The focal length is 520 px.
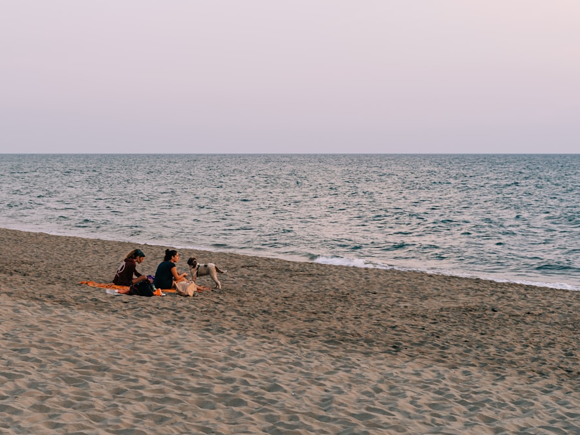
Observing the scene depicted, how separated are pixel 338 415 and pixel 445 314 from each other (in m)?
6.95

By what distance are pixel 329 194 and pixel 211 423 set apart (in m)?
55.4

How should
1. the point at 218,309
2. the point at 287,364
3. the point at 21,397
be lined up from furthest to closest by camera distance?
the point at 218,309 → the point at 287,364 → the point at 21,397

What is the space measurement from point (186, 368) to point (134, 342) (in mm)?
1582

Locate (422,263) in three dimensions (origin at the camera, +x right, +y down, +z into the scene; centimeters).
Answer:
(573, 200, 2222)

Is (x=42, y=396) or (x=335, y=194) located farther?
(x=335, y=194)

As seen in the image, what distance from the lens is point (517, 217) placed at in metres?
38.5

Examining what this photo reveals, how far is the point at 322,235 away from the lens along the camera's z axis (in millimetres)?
29953

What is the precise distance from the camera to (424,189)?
67.5m

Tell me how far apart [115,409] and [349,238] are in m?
23.2

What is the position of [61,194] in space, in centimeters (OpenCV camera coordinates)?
(-2400, -240, 5477)

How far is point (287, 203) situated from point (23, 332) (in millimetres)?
39678

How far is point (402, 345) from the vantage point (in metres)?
10.1

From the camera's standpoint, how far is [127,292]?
1275 cm

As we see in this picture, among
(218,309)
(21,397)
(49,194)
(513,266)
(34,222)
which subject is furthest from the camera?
(49,194)

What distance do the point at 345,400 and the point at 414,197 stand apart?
5027cm

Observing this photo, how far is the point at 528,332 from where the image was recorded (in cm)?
1134

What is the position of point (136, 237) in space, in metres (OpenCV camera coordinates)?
(-8.35, 1.10, 28.19)

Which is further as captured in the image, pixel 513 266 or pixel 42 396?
pixel 513 266

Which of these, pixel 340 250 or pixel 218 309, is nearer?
pixel 218 309

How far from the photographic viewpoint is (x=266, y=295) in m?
14.2

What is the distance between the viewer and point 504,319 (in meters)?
12.5

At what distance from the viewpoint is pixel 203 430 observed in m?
6.04
